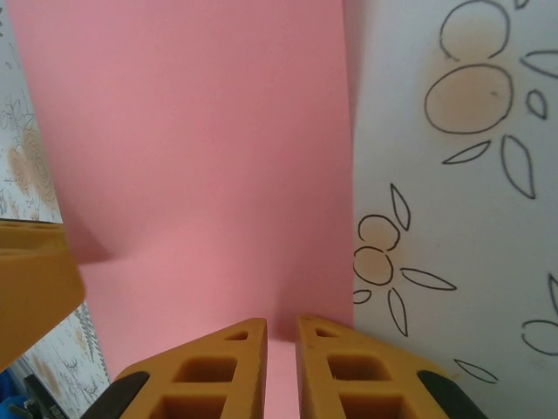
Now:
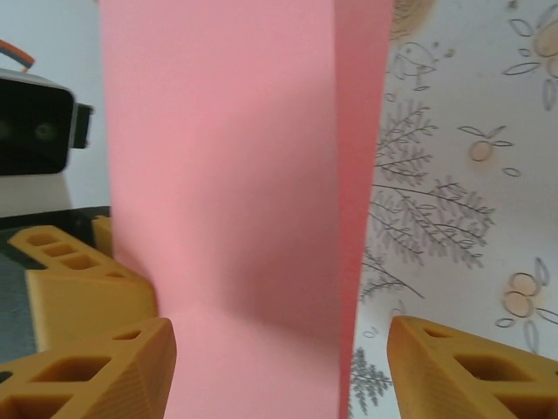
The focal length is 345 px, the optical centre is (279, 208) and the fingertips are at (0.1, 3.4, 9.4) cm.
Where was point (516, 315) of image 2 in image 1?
[373, 283]
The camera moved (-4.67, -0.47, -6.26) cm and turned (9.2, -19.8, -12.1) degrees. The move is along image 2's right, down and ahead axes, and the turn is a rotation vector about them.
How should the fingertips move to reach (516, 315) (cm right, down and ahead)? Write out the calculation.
Same point in image 1: (373, 283)
Lens distortion: small
Without the rotation = (373, 283) rotated by (-9.2, 19.8, 12.1) degrees = (501, 400)
Shift in y = 400 - 315 = 85 px
Pixels from centre = 400 - 208 = 192 px
Depth = (focal length * move down - pixels from centre * move ahead) / shift = (345 * (-0.47) - 192 * (-6.26)) / 85 = (-162.15 - (-1201.92)) / 85 = 1039.77 / 85 = 12.2 cm
Right of the camera = (x - centre x) * depth / focal length = (516 - 279) * 12.2 / 345 = 8.4 cm
Down from the camera = (y - centre y) * depth / focal length = (315 - 208) * 12.2 / 345 = 3.8 cm
Offset = (right, down, depth) - fingertips = (8.4, 3.8, 12.2) - (0.1, 3.4, 9.4) = (8.3, 0.4, 2.8) cm
Is that point where the fingertips would close? no
